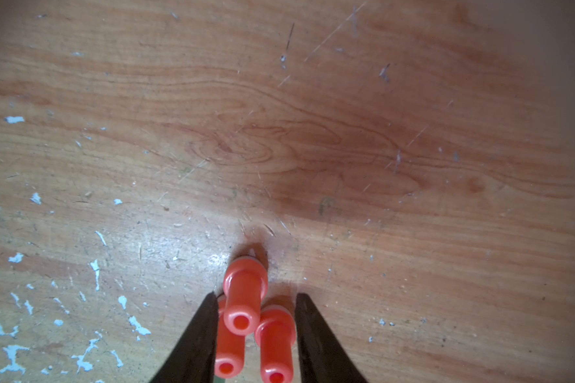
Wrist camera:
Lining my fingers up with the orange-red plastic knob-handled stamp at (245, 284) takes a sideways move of 7mm to the left.
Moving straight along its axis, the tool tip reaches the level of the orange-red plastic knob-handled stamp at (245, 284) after 19mm.
